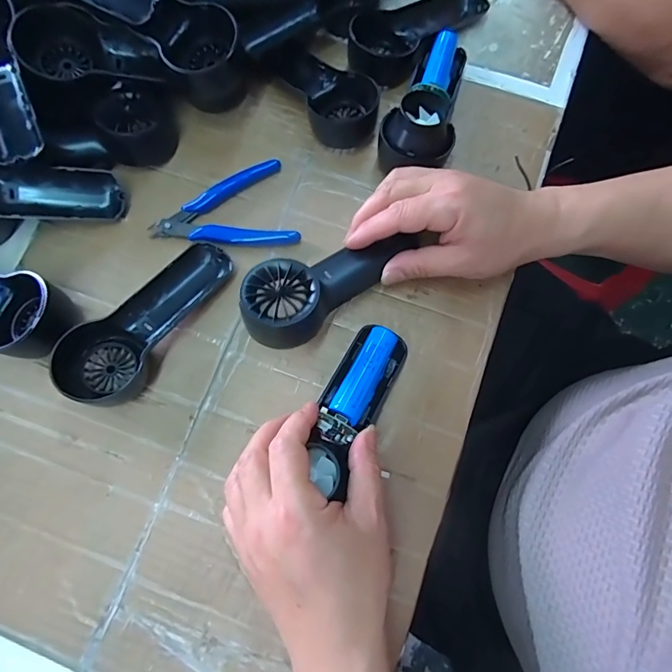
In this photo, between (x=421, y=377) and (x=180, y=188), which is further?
(x=180, y=188)

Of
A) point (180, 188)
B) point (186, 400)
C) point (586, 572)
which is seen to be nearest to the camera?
point (586, 572)

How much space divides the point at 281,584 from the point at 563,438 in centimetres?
22.4

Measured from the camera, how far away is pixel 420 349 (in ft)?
1.109

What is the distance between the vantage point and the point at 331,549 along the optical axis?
222 mm

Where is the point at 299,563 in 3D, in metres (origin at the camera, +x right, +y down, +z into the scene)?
(-0.019, 0.120, 0.222)

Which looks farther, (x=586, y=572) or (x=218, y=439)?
(x=218, y=439)

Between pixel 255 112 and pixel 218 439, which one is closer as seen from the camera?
pixel 218 439

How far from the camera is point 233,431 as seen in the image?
1.052 feet

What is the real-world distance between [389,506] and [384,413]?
0.067m

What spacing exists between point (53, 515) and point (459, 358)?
325 millimetres

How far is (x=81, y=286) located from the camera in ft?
1.139

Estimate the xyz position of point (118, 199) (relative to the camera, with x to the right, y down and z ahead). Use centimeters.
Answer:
(-18.3, -11.5, 35.3)

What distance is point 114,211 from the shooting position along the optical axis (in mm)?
355

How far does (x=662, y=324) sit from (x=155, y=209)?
1237 mm

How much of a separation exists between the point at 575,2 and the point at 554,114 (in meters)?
0.118

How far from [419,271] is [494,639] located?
1.146ft

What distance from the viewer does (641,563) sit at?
235mm

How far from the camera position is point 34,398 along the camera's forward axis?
0.326 meters

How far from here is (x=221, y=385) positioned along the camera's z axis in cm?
32.9

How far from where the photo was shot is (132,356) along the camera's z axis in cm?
32.5

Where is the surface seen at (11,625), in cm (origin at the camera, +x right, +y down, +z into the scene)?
(-22.3, 19.9, 28.9)

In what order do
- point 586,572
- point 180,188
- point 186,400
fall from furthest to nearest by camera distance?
point 180,188 → point 186,400 → point 586,572
